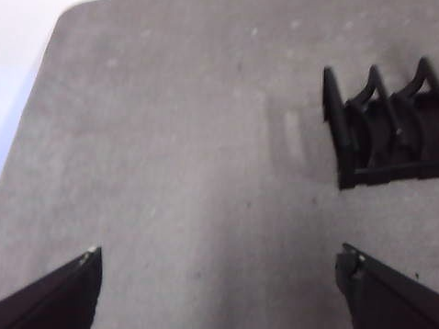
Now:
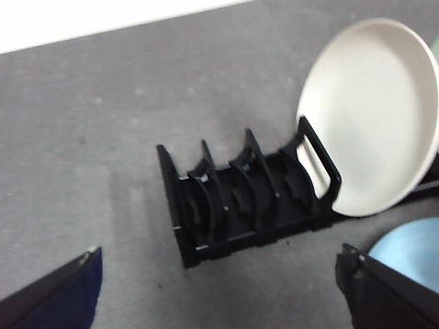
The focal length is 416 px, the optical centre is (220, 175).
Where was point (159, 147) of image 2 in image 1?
[325, 71]
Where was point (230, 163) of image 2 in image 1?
[394, 95]
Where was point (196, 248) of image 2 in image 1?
[355, 170]
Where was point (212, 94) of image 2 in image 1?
[372, 29]
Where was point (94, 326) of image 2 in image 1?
[252, 226]
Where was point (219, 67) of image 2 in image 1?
[381, 3]
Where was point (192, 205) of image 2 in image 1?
[351, 131]
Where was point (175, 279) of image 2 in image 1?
[330, 198]
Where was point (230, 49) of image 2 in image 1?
out of view
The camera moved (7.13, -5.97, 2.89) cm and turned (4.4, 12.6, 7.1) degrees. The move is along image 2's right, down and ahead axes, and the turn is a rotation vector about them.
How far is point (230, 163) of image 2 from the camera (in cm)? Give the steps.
Match in image 1: (394, 95)
Lens distortion: small
Without the rotation = (394, 95) rotated by (-4.4, -12.6, -7.1) degrees = (285, 118)
Parallax in x = 285 - 230 = 55 px
Pixels from centre = 285 - 220 = 65 px
Depth = (focal length * move right - pixels from centre * move ahead) / parallax = (416 * 7.13 - 65 * 2.89) / 55 = (2966.08 - 187.85) / 55 = 2778.23 / 55 = 50.5 cm
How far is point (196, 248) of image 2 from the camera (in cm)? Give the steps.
Match in image 1: (355, 170)
Lens distortion: small
Without the rotation = (355, 170) rotated by (-4.4, -12.6, -7.1) degrees = (260, 191)
Parallax in x = 260 - 196 = 64 px
Pixels from centre = 260 - 220 = 40 px
Depth = (focal length * move right - pixels from centre * move ahead) / parallax = (416 * 7.13 - 40 * 2.89) / 64 = (2966.08 - 115.6) / 64 = 2850.48 / 64 = 44.5 cm
